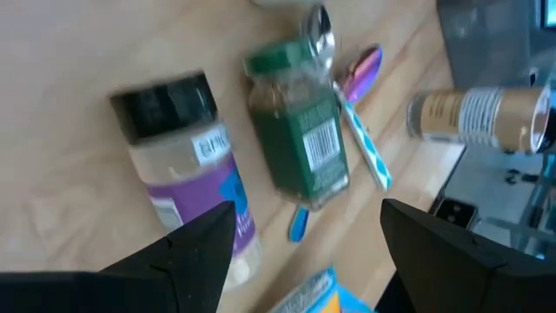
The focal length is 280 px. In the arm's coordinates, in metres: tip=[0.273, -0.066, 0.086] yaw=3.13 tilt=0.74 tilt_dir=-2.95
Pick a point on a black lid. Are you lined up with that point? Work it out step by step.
Black lid: at (167, 108)
Going straight down, the gripper lands at: (239, 182)
Offset right in the picture ≈ -0.033 m
Offset up in the picture ≈ 0.038 m
Picture right, in the arm's axes = (cos(yaw), sin(yaw)) = (cos(3.13), sin(3.13)) = (-1.000, 0.012)
Picture up, in the arm's axes = (-sin(yaw), cos(yaw)) = (-0.012, -1.000)
Move = offset right × picture right + offset up × picture up = -0.033 × (-1.000, 0.012) + 0.038 × (-0.012, -1.000) = (0.033, -0.038) m
Target = tip + move = (0.273, -0.066) + (0.033, -0.038) = (0.306, -0.104) m
Length of the move = √(0.033² + (-0.038)²) = 0.050 m
Lined up (within 0.02 m)? 0.050 ≥ 0.02, so no
